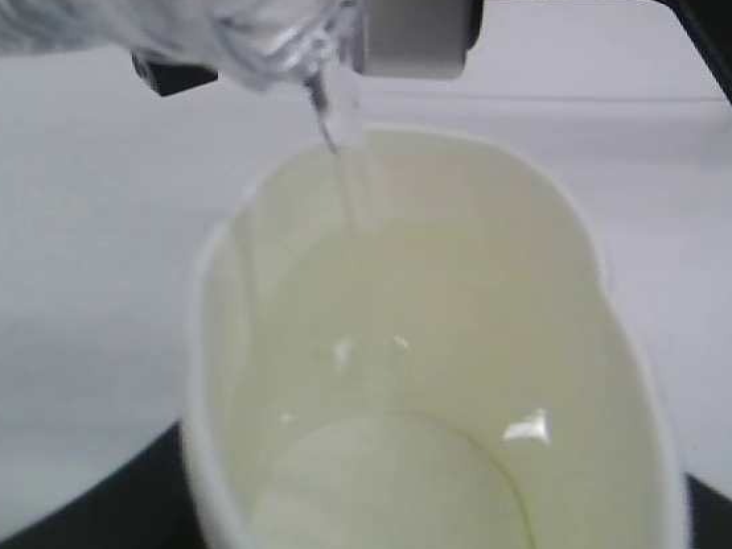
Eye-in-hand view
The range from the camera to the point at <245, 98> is 433 mm.
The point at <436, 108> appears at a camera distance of 411 mm.
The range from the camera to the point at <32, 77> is 470 mm.
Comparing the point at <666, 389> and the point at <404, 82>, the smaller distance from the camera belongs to the point at <666, 389>.
